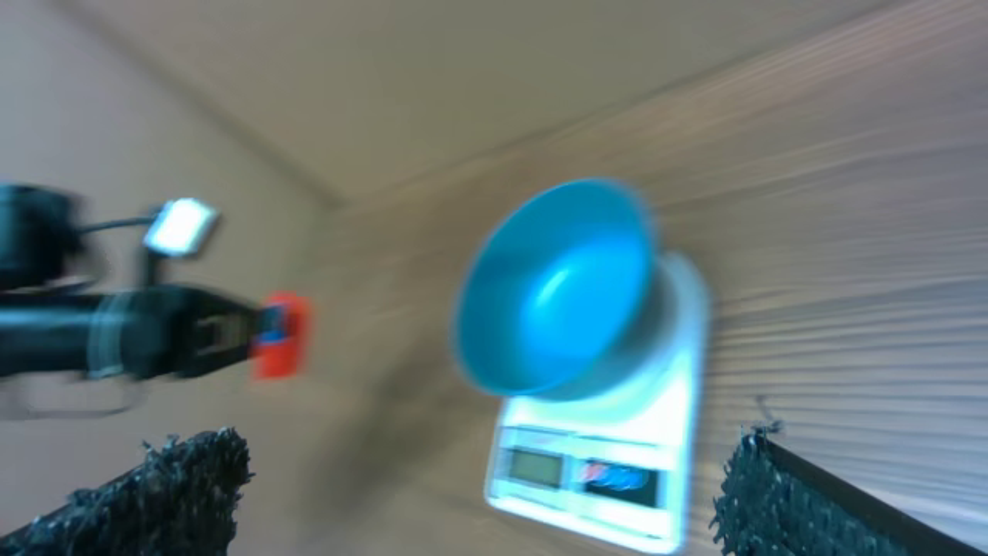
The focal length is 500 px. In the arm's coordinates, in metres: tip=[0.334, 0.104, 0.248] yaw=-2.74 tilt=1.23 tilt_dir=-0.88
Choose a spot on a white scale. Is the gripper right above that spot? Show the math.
White scale: pixel (607, 453)
Going straight down, the gripper lands: below the image
Error right in the image: about -0.092 m
Error up in the image: about 0.095 m
Image right, in the arm's axes = (cos(yaw), sin(yaw)) = (cos(-2.74), sin(-2.74)) = (-0.920, -0.391)
Image up, in the arm's axes = (-sin(yaw), cos(yaw)) = (0.391, -0.920)
Move = error right * image right + error up * image up = -0.092 * (-0.920, -0.391) + 0.095 * (0.391, -0.920) = (0.122, -0.051) m
New position = tip + move = (0.334, 0.104) + (0.122, -0.051) = (0.456, 0.053) m
Distance to move = sqrt(0.122^2 + (-0.051)^2) = 0.132 m
Lined up (within 0.02 m)? 0.132 >= 0.02, so no
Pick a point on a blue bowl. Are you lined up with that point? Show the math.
Blue bowl: pixel (558, 286)
Going straight down, the gripper lands: below the image
Error right in the image: about -0.106 m
Error up in the image: about 0.235 m
Image right, in the arm's axes = (cos(yaw), sin(yaw)) = (cos(-2.74), sin(-2.74)) = (-0.920, -0.391)
Image up, in the arm's axes = (-sin(yaw), cos(yaw)) = (0.391, -0.920)
Move = error right * image right + error up * image up = -0.106 * (-0.920, -0.391) + 0.235 * (0.391, -0.920) = (0.189, -0.175) m
New position = tip + move = (0.334, 0.104) + (0.189, -0.175) = (0.523, -0.071) m
Distance to move = sqrt(0.189^2 + (-0.175)^2) = 0.258 m
Lined up (within 0.02 m)? 0.258 >= 0.02, so no
